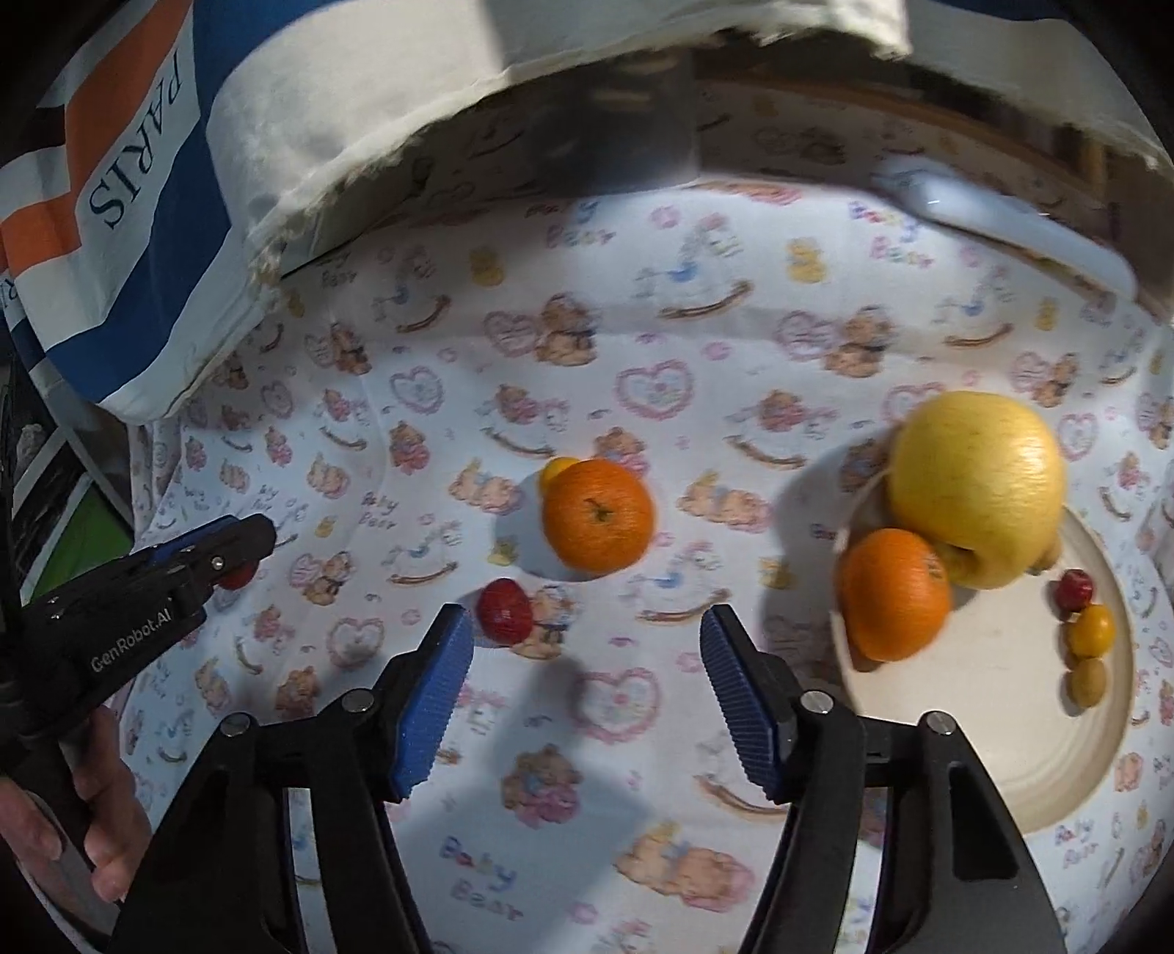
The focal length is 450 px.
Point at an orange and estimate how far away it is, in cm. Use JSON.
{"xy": [894, 588], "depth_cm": 12.6}
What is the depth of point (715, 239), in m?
0.15
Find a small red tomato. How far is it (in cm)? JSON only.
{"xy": [503, 607], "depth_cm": 17.6}
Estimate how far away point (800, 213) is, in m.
0.13
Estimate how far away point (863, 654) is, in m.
0.14
